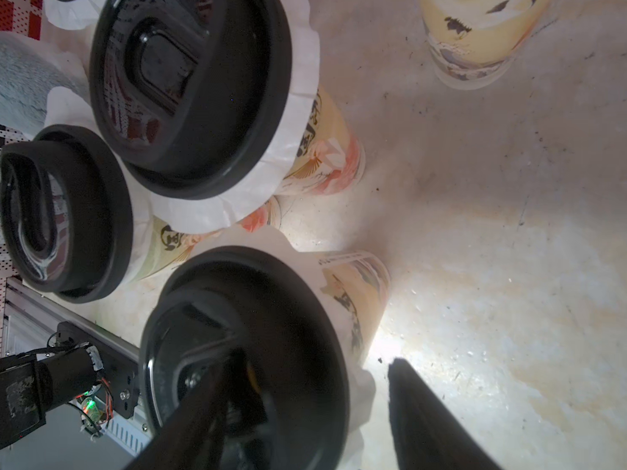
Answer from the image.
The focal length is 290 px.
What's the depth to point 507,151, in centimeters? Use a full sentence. In this image, the depth of point 507,151 is roughly 21.9 cm.
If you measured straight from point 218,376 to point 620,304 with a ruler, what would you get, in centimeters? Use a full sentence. distance from point 218,376 to point 620,304 is roughly 26.0 cm
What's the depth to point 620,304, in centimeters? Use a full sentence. The depth of point 620,304 is 19.8 cm.
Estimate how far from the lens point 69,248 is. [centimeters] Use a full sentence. In this image, the depth of point 69,248 is roughly 13.0 cm.
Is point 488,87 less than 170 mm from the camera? No.
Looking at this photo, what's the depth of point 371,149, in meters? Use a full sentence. Point 371,149 lies at roughly 0.259 m from the camera.
